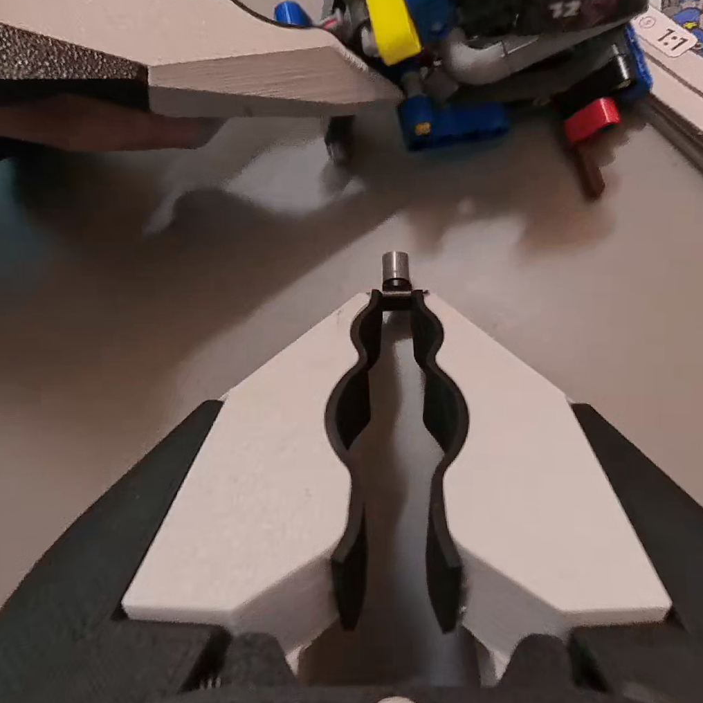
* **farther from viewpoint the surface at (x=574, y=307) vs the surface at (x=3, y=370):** surface at (x=3, y=370)
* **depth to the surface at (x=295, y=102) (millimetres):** 137
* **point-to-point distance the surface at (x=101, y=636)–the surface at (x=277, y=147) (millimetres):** 160
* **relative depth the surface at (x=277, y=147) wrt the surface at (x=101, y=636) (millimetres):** 125
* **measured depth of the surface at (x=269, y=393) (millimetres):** 98
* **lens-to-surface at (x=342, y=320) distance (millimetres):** 117
